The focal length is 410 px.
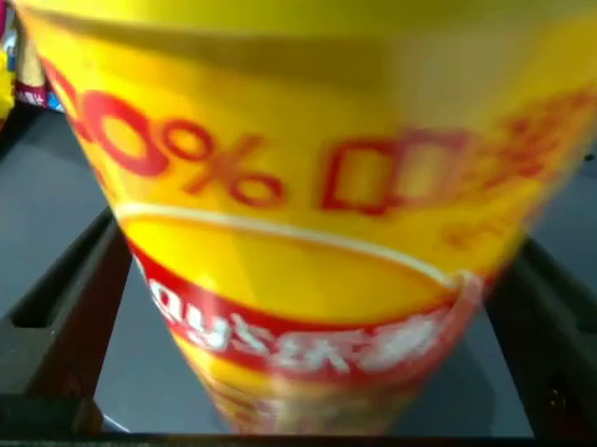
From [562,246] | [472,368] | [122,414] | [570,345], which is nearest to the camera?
[570,345]

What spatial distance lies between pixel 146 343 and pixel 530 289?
185 mm

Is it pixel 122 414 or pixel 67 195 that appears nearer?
pixel 122 414

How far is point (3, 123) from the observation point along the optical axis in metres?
0.302

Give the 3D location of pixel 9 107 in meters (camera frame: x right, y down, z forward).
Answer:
(-0.230, -0.093, 0.307)

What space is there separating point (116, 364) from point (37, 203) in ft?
0.474

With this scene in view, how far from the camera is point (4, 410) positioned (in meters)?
0.057

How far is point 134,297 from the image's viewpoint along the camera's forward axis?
22.9 centimetres

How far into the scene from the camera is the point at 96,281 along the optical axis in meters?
0.085

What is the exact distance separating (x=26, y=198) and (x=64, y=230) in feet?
0.161

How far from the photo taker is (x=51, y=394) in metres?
0.067

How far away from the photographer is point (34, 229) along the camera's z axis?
26.0 cm

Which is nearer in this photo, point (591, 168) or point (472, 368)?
point (472, 368)

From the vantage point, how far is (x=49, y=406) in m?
0.060

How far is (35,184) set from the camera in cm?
28.7

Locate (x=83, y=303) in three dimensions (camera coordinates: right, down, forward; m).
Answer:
(-0.043, 0.016, 0.080)

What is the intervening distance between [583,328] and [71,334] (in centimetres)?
9.6

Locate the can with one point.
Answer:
[301, 186]
